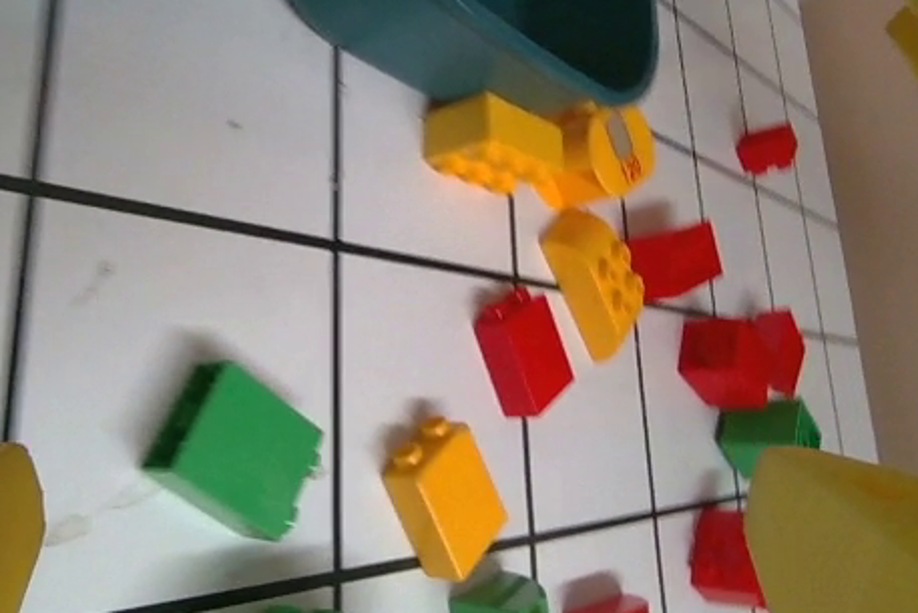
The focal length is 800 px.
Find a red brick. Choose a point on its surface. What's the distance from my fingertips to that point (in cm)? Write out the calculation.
Where the fingertips would meet: at (393, 485), depth ≈ 9.4 cm
Red brick: at (521, 352), depth ≈ 29.6 cm
Ahead = object depth - fingertip depth = 29.6 - 9.4 = 20.2 cm
Right of the fingertips ≈ 5.1 cm
Down from the fingertips ≈ 2.4 cm
Distance = sqrt(ahead^2 + right^2 + down^2) = sqrt(20.2^2 + 5.1^2 + 2.4^2) = 21.0 cm
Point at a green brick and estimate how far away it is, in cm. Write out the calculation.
Location: (238, 449)
Edge pixels: (168, 408), (303, 485)
Span in pixels = sqrt((303 - 168)^2 + (485 - 408)^2) = 155 px
Real span ≈ 4.1 cm
Depth = focal length * real span / span in pixels = 800 * 4.1 / 155 = 21.2 cm
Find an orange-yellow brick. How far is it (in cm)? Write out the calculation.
Location: (442, 493)
Edge pixels: (412, 427), (476, 565)
Span in pixels = sqrt((476 - 412)^2 + (565 - 427)^2) = 152 px
Real span ≈ 4.8 cm
Depth = focal length * real span / span in pixels = 800 * 4.8 / 152 = 25.3 cm
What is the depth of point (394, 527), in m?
0.25
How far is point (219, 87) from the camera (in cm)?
24.0
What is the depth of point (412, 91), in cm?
30.7
